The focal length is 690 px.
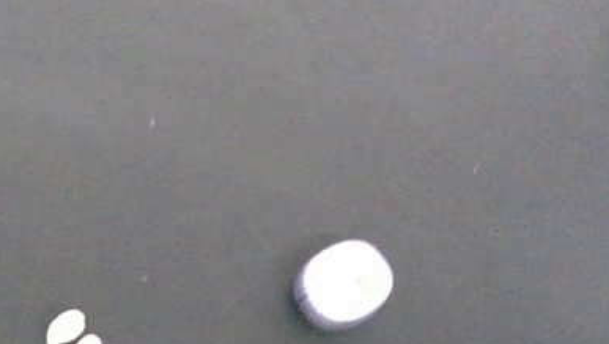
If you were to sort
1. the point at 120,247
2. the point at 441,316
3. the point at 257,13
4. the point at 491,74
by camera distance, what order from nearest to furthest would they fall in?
the point at 120,247, the point at 441,316, the point at 257,13, the point at 491,74

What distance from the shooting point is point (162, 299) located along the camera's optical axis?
1.223 ft

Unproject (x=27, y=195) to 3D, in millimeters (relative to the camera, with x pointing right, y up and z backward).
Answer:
(-159, -13, -376)

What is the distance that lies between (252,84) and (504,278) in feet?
0.722

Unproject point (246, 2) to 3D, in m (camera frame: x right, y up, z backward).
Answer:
(-0.047, 0.131, -0.550)

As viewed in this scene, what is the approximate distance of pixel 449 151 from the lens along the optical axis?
541 mm

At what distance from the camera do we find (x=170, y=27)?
502 millimetres

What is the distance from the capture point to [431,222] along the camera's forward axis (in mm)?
491

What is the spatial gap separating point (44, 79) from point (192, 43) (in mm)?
116

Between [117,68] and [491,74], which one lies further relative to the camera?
[491,74]

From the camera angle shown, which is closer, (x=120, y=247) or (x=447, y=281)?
(x=120, y=247)

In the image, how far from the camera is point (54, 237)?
1.206ft

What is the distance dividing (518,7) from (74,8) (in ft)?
1.379

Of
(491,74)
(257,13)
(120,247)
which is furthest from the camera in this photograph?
(491,74)

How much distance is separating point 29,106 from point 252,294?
7.14 inches

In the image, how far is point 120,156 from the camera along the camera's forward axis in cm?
41.8

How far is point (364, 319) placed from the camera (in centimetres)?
40.5

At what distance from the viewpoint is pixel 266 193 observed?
0.447 metres

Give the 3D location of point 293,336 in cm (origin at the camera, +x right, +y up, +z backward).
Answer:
(-0.7, -9.6, -39.4)

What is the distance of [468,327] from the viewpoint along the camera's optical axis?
451 mm

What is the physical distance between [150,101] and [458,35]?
30.1 cm

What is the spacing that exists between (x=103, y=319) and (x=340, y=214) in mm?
178

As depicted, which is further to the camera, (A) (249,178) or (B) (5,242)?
(A) (249,178)
